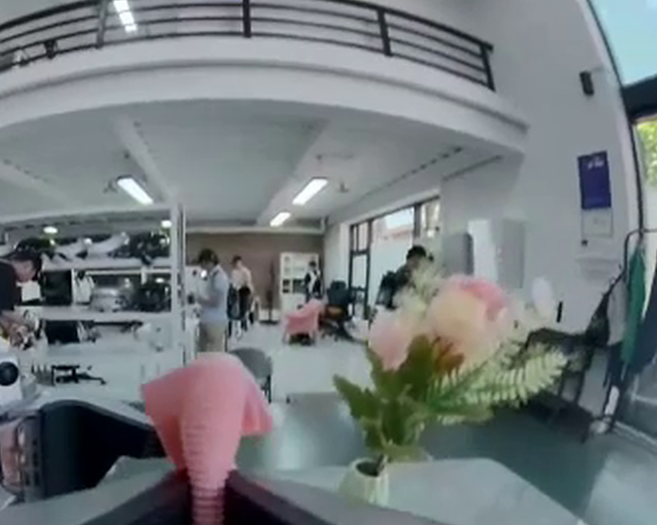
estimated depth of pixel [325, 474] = 1.4 feet
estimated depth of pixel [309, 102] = 7.6 feet
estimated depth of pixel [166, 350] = 7.0 feet
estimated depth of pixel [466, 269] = 10.9 feet
